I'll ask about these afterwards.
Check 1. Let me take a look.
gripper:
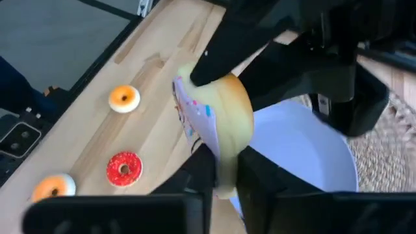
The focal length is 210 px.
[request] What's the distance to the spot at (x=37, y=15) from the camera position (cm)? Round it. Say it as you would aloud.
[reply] One hundred twenty-six centimetres
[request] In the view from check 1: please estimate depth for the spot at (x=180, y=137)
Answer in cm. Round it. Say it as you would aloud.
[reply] Thirty-three centimetres
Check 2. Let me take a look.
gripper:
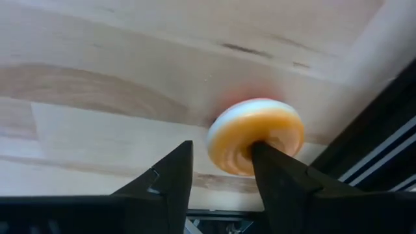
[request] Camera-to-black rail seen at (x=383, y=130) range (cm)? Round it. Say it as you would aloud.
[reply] Thirteen centimetres
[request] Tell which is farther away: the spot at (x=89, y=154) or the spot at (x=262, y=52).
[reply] The spot at (x=89, y=154)
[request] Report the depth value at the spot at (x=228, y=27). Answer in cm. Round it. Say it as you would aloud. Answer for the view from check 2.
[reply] Nine centimetres
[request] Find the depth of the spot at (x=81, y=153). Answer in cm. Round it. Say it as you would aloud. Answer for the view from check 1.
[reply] Thirty-one centimetres
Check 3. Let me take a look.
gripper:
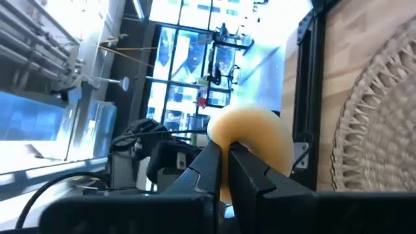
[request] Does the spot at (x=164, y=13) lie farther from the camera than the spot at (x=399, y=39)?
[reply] Yes
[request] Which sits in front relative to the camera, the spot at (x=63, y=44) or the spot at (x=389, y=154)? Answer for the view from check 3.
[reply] The spot at (x=389, y=154)
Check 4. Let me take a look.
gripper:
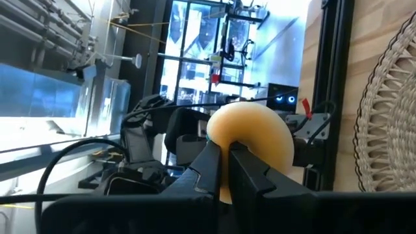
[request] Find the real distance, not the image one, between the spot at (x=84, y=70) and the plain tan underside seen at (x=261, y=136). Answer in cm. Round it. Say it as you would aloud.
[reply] Three hundred twenty-seven centimetres
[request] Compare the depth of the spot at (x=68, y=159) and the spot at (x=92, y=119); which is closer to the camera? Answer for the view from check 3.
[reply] The spot at (x=68, y=159)
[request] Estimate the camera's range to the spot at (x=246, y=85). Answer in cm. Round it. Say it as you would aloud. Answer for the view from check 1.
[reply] Twelve centimetres
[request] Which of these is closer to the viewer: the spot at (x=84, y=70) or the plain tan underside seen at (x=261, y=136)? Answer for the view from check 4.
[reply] The plain tan underside seen at (x=261, y=136)
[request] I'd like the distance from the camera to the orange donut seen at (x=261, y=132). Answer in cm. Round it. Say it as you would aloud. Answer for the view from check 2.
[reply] Ten centimetres
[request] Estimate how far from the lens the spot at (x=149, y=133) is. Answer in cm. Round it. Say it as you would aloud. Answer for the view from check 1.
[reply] Thirty-three centimetres
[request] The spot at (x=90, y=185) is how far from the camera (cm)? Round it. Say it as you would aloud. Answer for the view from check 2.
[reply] Sixteen centimetres
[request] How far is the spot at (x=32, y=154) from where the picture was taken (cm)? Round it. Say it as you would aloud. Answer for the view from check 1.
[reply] Thirty centimetres
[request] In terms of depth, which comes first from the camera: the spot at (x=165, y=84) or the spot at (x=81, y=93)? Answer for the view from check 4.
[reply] The spot at (x=81, y=93)
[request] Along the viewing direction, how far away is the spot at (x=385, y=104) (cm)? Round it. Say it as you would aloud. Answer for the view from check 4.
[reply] Thirty centimetres
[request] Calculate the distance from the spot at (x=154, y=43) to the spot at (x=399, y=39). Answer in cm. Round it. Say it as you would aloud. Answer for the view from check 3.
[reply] Four hundred forty-one centimetres
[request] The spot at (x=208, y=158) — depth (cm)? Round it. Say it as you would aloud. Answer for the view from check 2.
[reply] Fifteen centimetres
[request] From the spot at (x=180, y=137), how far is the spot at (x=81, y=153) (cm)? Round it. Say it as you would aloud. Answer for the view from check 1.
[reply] Fifteen centimetres
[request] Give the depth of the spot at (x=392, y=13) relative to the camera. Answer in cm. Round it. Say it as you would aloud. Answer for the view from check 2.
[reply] Nine centimetres
